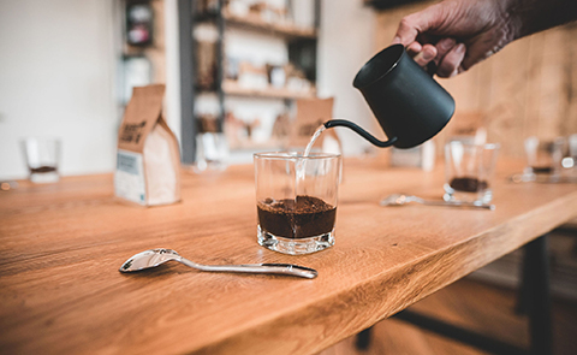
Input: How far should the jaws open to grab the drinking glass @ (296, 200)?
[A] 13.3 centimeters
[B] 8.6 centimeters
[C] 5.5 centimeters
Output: [B] 8.6 centimeters
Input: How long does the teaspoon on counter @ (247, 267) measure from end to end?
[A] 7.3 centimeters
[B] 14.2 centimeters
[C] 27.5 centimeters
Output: [B] 14.2 centimeters
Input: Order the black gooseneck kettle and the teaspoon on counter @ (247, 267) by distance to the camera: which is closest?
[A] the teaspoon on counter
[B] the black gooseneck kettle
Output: [A] the teaspoon on counter
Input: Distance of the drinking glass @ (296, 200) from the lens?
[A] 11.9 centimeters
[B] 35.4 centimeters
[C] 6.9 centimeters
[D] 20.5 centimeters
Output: [B] 35.4 centimeters
